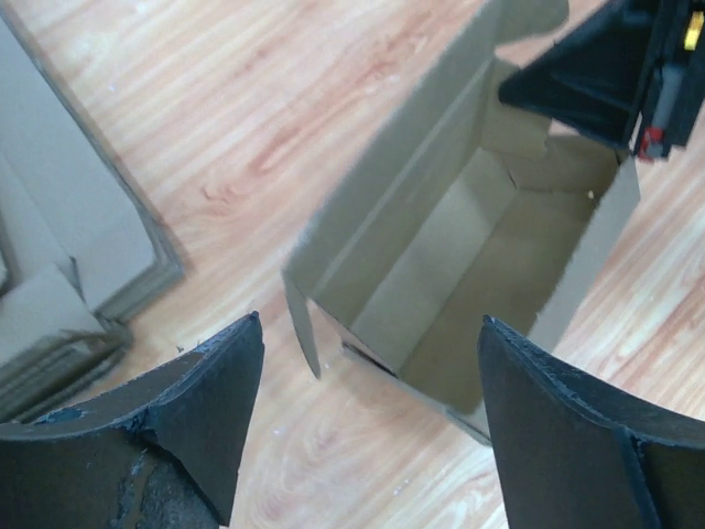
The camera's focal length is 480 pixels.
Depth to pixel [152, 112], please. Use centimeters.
I'd estimate 39.4cm.
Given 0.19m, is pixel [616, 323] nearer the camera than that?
No.
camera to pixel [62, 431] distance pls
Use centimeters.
Close to 6.4cm.
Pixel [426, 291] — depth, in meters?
0.329m, roughly.
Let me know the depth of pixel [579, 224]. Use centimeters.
Its depth is about 30.8cm.
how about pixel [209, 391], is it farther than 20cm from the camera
No.
